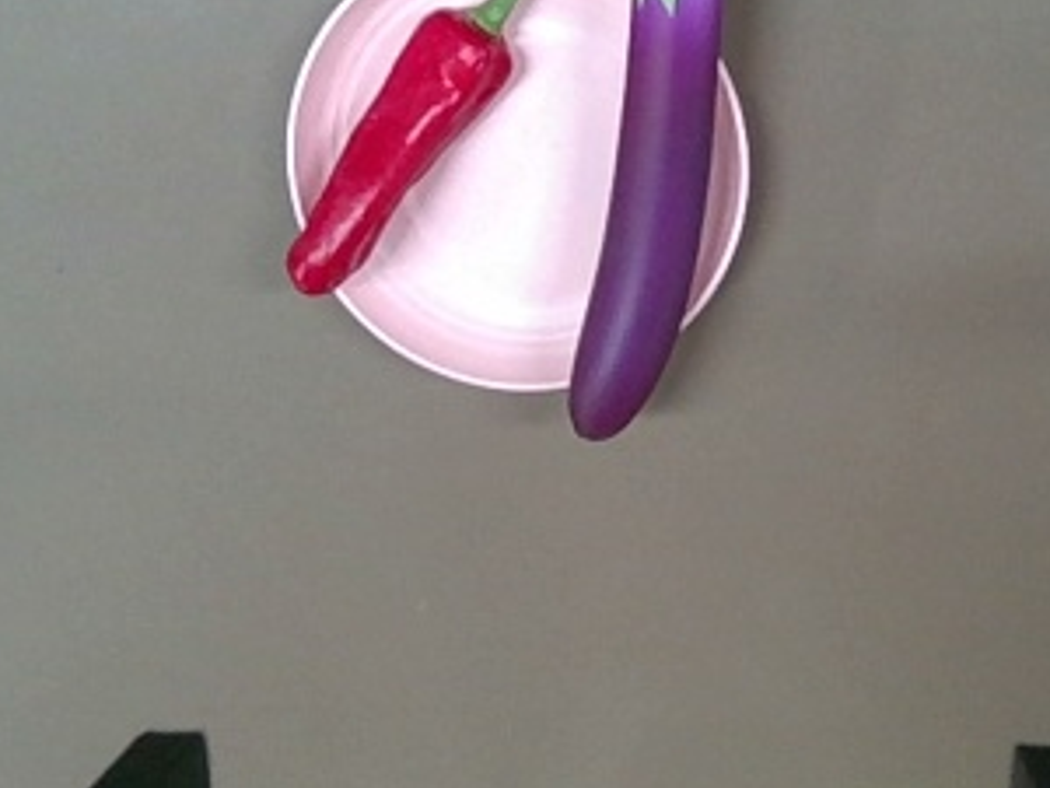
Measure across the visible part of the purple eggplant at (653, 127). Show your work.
True size ~ 3.5 cm
Endpoints: (622, 123), (712, 136)
Apparent size = sqrt((712 - 622)**2 + (136 - 123)**2) = 91 px
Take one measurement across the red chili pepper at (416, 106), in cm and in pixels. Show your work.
True size ~ 3.6 cm
Endpoints: (385, 82), (454, 137)
Apparent size = sqrt((454 - 385)**2 + (137 - 82)**2) = 88 px
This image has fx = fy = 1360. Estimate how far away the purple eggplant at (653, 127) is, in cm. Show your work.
Depth = focal length * true size / apparent size = 1360 * 3.5 / 91 = 52.3 cm
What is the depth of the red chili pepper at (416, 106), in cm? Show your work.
Depth = focal length * true size / apparent size = 1360 * 3.6 / 88 = 55.6 cm
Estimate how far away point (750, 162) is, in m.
0.59
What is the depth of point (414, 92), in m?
0.56
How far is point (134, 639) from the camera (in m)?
0.68
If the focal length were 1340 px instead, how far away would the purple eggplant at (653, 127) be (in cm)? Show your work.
Depth = focal length * true size / apparent size = 1340 * 3.5 / 91 = 51.5 cm
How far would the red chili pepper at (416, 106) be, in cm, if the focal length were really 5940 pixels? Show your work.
Depth = focal length * true size / apparent size = 5940 * 3.6 / 88 = 243.0 cm
